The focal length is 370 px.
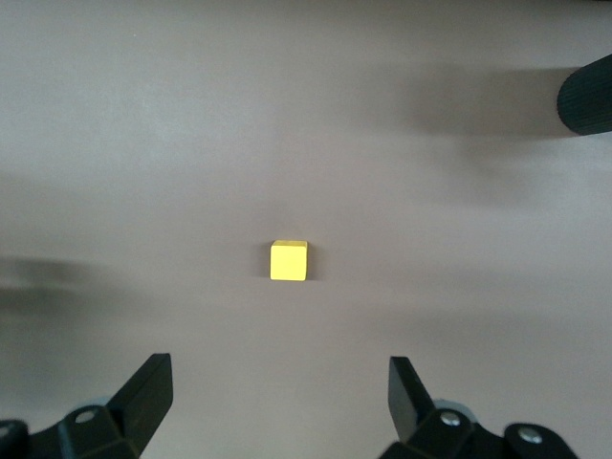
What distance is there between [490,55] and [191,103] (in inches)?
17.16

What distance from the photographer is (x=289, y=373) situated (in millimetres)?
597

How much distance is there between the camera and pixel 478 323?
574mm

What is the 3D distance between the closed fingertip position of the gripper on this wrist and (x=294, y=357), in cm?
45.3

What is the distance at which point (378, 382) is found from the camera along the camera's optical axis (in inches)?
23.36

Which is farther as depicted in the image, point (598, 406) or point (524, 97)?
point (598, 406)

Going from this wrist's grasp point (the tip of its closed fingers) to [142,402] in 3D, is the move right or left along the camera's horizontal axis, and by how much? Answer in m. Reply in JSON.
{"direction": "left", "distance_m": 0.045}

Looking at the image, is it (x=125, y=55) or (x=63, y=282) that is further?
(x=63, y=282)

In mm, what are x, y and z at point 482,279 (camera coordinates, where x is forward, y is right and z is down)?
(565, 267, 75)

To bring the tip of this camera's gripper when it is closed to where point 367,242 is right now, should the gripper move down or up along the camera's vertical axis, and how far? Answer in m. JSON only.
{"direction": "up", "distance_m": 0.042}

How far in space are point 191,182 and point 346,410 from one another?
441mm

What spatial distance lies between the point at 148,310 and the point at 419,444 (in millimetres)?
577

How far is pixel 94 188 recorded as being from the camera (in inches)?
22.37

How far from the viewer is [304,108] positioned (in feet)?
1.77

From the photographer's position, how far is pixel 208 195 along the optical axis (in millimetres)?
563

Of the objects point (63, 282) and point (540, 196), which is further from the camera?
point (63, 282)

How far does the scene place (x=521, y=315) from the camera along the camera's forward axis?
0.57 m

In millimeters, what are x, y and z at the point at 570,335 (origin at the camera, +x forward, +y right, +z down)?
(571, 408, 162)

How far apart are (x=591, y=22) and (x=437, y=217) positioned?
33.7 cm

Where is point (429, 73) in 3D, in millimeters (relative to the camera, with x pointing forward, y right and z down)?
(527, 174, -226)

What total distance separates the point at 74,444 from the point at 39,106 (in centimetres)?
62.3

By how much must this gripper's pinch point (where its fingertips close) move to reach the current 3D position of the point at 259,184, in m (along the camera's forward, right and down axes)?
(0.394, -0.063, -0.130)

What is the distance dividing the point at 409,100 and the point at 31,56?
22.16 inches

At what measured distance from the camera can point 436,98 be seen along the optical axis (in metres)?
0.53

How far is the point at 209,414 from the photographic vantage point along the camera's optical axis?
613mm
